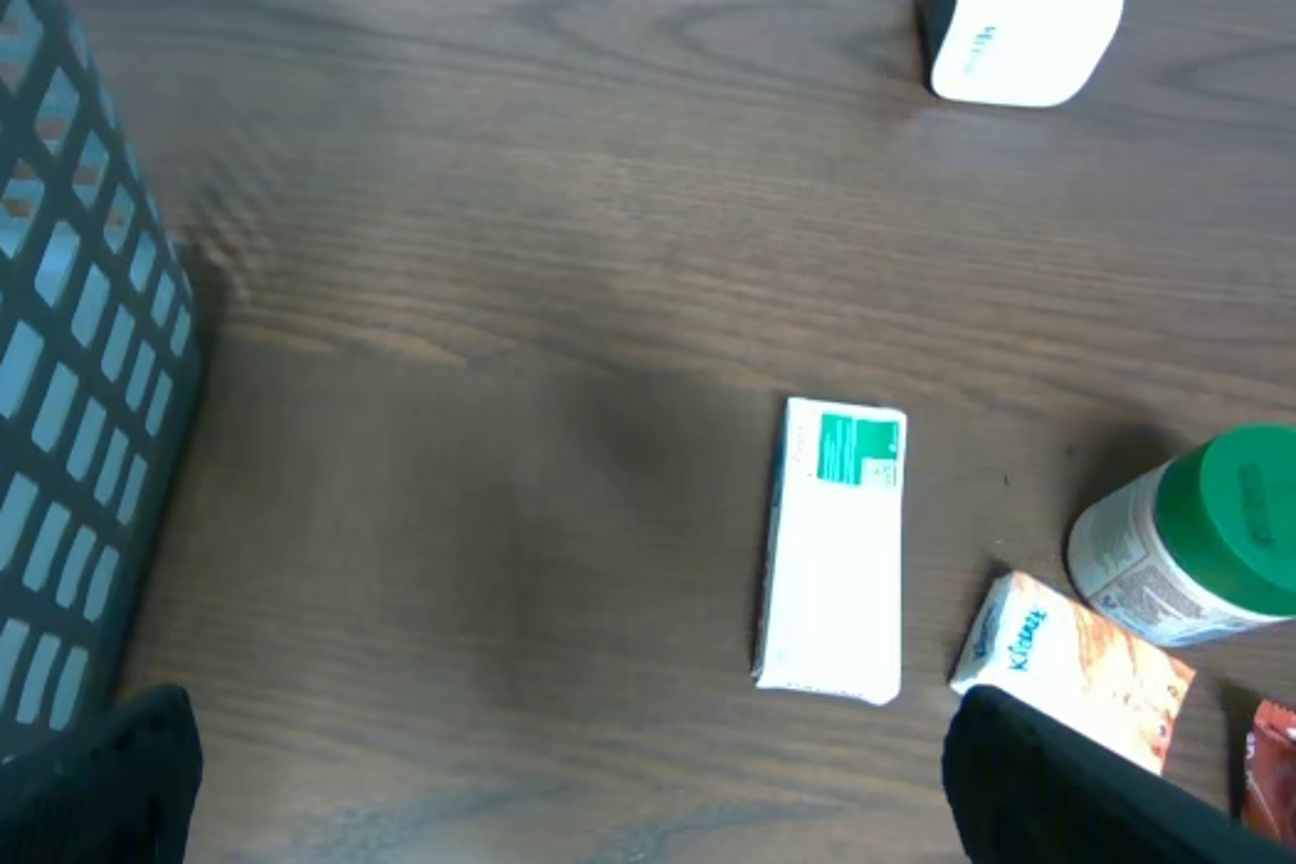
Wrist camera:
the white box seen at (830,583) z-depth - 0.315 m.
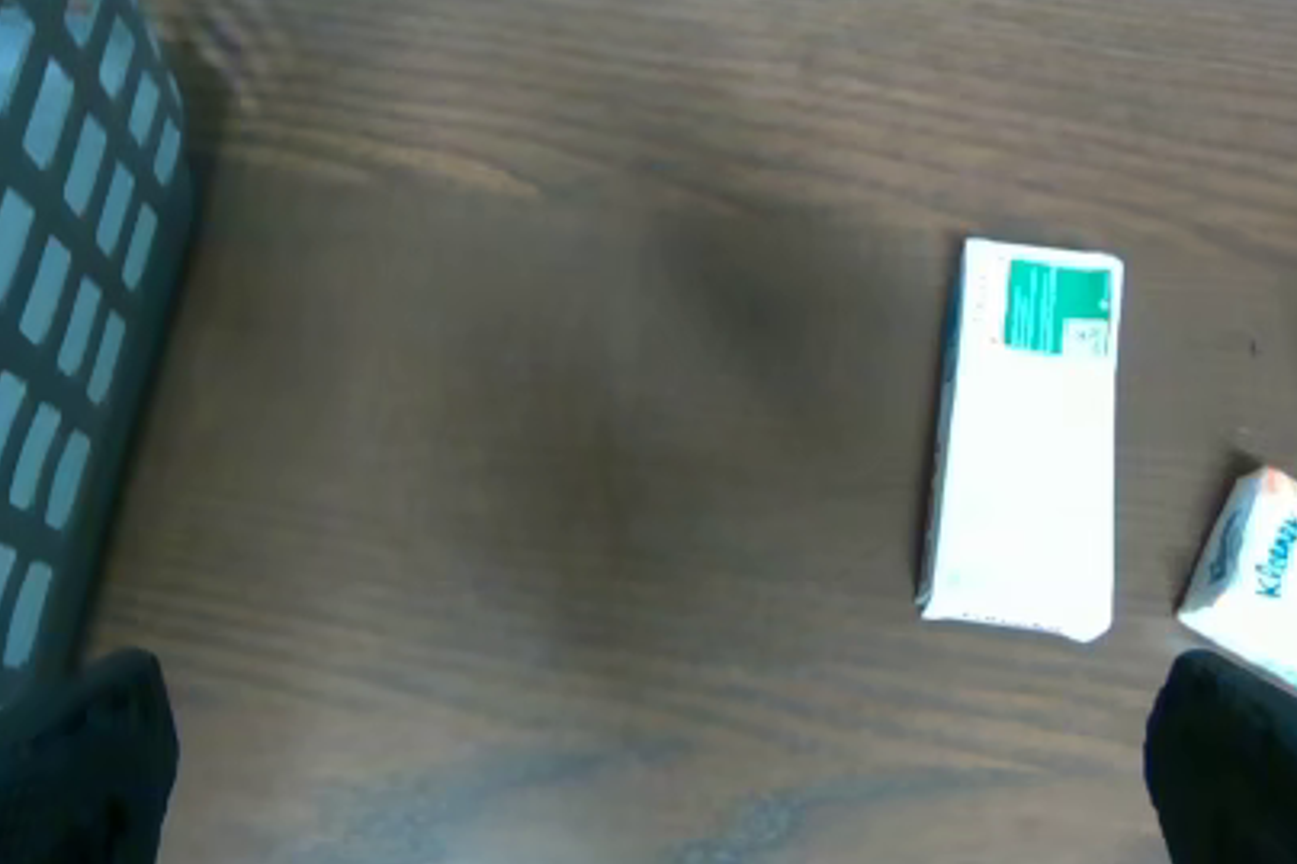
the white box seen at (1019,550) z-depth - 0.304 m.
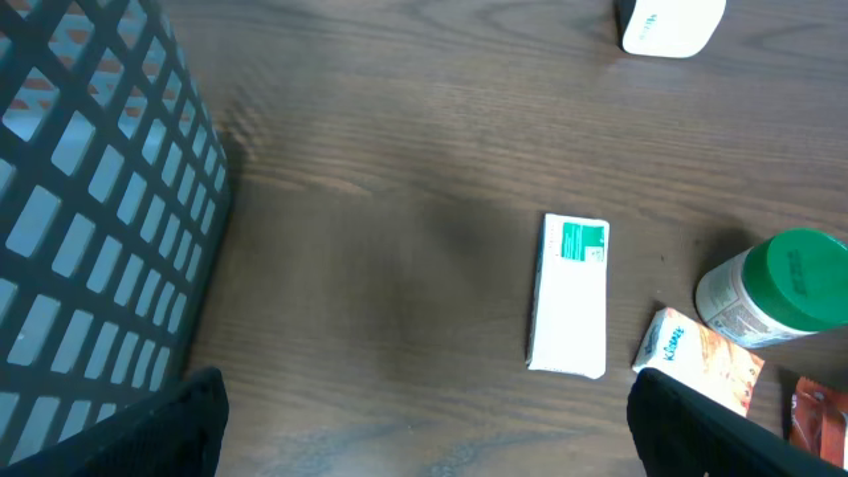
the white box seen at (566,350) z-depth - 0.304 m.
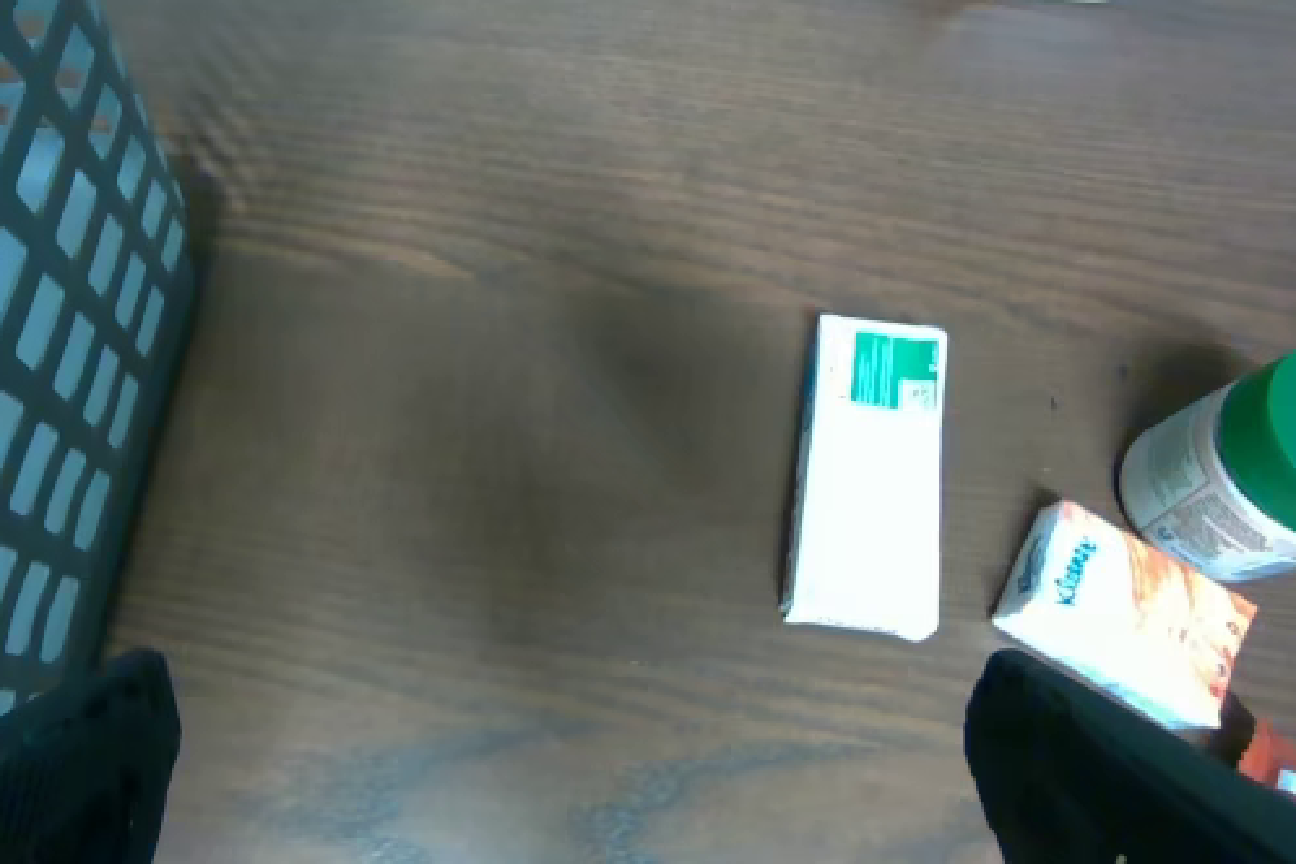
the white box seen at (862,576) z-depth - 0.302 m.
